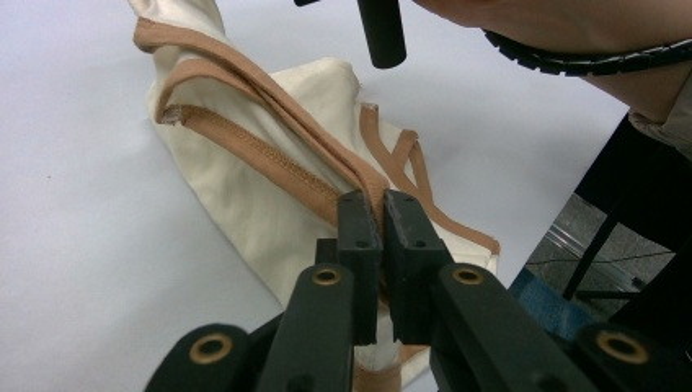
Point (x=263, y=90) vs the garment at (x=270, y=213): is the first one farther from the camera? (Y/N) N
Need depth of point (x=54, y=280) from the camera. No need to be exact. 16 centimeters
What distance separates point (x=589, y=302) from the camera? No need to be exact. 101 centimeters
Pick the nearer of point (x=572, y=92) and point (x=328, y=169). point (x=328, y=169)
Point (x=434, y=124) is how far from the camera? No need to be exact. 31 centimeters
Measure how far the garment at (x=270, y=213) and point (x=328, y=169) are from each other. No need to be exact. 6 centimeters
